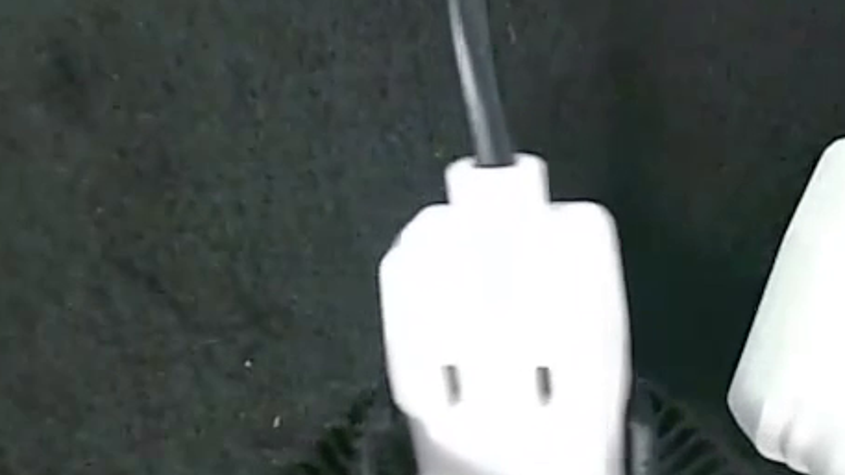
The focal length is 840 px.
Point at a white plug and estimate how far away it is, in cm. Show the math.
Position in the image: (502, 281)
Edges: (416, 463), (623, 440)
Size in the image = √((623 - 416)² + (463 - 440)²) = 208 px
True size ≈ 2.9 cm
Depth = focal length × true size / size in the image = 840 × 2.9 / 208 = 11.7 cm
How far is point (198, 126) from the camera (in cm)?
12.9
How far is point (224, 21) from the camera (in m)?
0.126
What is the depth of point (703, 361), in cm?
14.3
